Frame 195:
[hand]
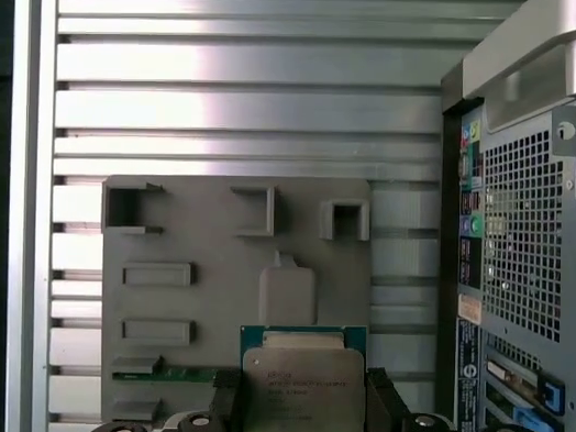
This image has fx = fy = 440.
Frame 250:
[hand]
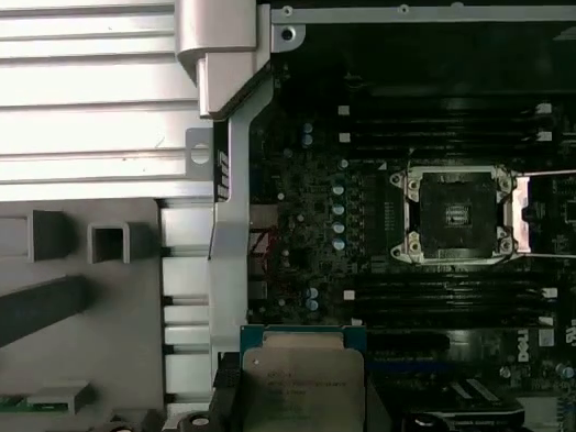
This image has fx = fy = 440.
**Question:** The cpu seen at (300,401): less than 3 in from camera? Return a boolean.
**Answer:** False

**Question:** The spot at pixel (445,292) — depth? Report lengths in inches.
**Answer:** About 13.2 in from the camera.

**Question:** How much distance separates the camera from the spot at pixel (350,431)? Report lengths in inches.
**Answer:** Roughly 5.9 in from the viewpoint.

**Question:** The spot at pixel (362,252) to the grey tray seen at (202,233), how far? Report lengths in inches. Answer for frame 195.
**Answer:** Roughly 5.2 in.

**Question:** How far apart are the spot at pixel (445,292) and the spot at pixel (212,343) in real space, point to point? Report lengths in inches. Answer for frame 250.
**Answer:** My estimate is 8.4 in.

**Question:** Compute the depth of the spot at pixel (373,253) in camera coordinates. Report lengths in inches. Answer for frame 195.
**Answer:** I'd say 14.3 in.

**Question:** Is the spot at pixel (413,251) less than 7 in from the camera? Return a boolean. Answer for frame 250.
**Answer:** False

